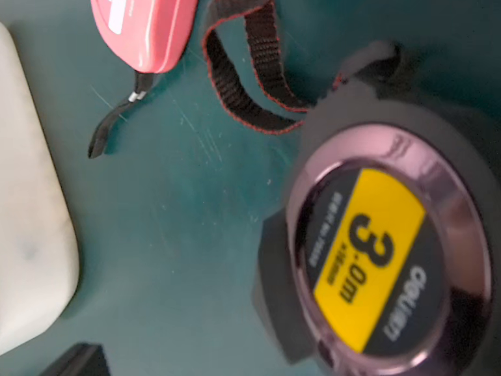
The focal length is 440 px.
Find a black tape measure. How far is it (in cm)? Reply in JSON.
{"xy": [404, 284], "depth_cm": 8.4}
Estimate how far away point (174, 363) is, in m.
0.23
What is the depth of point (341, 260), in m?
0.09
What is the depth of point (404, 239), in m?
0.08
